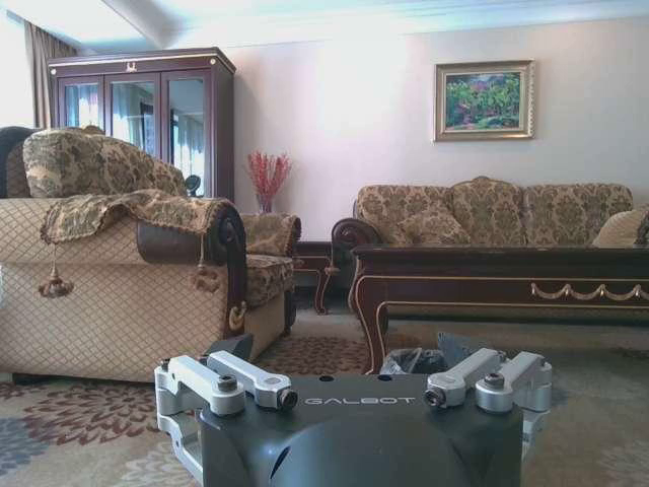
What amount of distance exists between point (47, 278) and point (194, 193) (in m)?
1.87

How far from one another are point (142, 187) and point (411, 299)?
127.0 cm

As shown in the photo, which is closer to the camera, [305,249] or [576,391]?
[576,391]

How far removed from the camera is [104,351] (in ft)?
4.42

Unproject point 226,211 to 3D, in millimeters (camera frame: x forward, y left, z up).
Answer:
(1257, 310, 117)

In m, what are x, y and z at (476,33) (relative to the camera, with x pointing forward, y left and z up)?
(3.317, -1.264, 1.800)

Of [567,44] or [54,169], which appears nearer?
[54,169]

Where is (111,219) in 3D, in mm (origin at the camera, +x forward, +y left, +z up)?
(1190, 641, 88)

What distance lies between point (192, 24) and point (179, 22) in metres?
0.11

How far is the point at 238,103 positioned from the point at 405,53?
1.53m

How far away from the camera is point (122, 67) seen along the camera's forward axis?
3.30 m

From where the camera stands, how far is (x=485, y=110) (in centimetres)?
331.3

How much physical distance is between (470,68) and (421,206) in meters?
1.28

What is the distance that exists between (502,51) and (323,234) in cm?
213.7

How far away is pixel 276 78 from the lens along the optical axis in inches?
140.71

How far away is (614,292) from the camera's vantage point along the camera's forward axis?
132.3 centimetres

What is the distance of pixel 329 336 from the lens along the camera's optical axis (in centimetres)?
216.6

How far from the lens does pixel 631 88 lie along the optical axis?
314.9 centimetres

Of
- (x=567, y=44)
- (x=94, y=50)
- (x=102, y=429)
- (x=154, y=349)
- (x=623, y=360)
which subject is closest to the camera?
(x=102, y=429)

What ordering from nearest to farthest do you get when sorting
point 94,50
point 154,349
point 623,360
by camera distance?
point 154,349
point 623,360
point 94,50

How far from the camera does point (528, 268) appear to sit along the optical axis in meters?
1.36

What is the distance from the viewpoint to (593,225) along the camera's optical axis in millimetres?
2881

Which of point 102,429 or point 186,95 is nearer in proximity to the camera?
point 102,429
